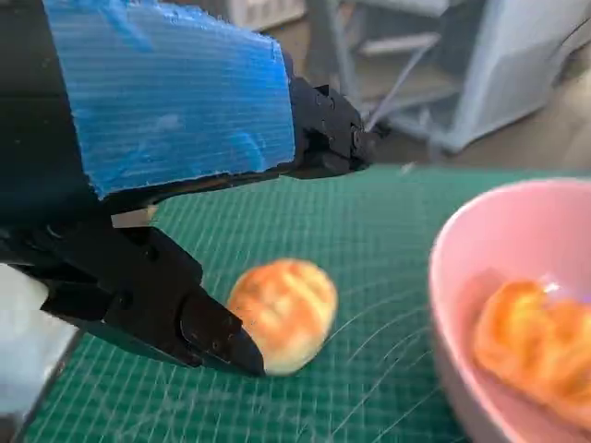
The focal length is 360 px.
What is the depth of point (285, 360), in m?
0.220
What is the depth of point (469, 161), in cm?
138.7
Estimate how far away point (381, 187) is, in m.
0.379
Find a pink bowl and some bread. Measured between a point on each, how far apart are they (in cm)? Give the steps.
Pink bowl: pixel (526, 230), depth ≈ 23.3 cm
Bread: pixel (283, 300), depth ≈ 22.6 cm
Difference in the image plane ≈ 16.3 cm
Depth difference = 23.3 - 22.6 = 0.7 cm
Total distance = √(difference in the image plane² + depth difference²) = √(16.3² + 0.7²) = 16.3 cm
